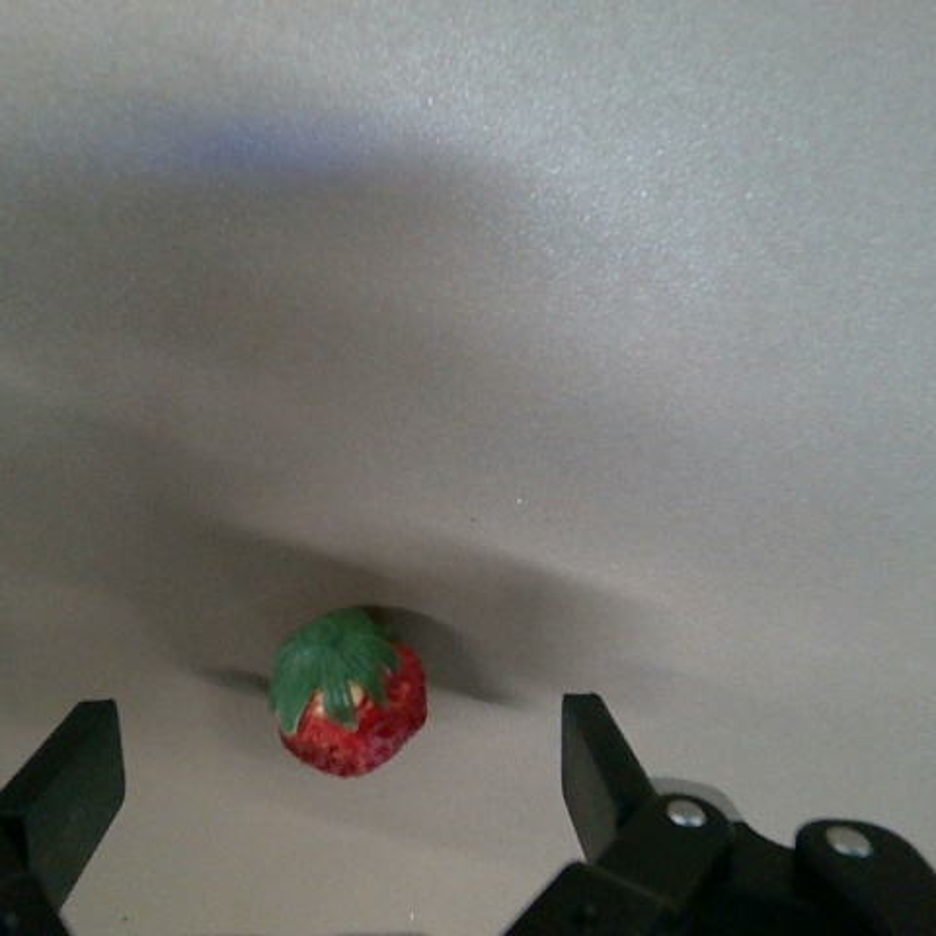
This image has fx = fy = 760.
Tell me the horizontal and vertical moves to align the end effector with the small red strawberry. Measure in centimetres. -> right 0.2 cm, then up 2.1 cm
